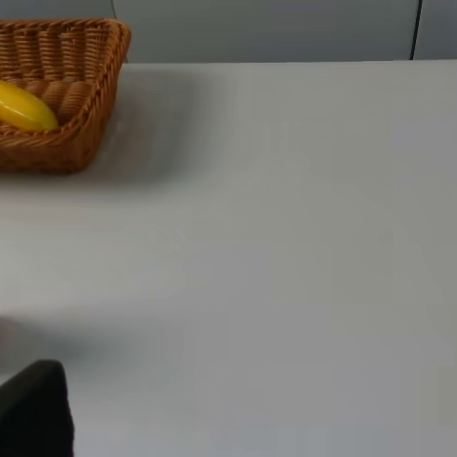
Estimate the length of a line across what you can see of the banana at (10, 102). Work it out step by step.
Actual span ~ 3.5 cm
Edges: (5, 121), (16, 86)
Span in the image = sqrt((16 - 5)**2 + (121 - 86)**2) = 37 px
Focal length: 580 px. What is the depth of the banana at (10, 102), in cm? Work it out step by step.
Distance = focal length * actual span / span in the image = 580 * 3.5 / 37 = 54.9 cm
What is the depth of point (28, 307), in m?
0.442
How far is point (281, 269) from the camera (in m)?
0.459
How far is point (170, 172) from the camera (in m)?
0.536
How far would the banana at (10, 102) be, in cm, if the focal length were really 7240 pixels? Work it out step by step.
Distance = focal length * actual span / span in the image = 7240 * 3.5 / 37 = 684.9 cm
